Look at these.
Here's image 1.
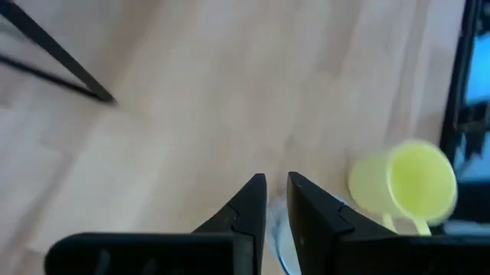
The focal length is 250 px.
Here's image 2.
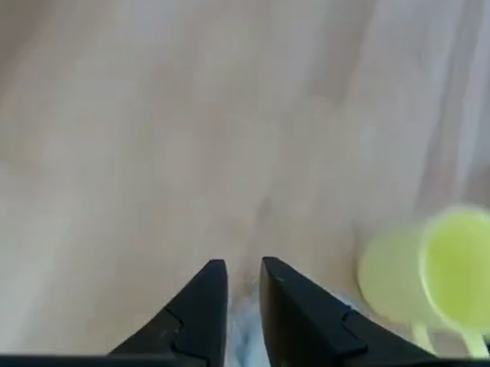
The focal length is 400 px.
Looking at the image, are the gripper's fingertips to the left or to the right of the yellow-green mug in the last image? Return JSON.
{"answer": "left"}

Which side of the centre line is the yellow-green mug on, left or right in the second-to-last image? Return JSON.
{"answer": "right"}

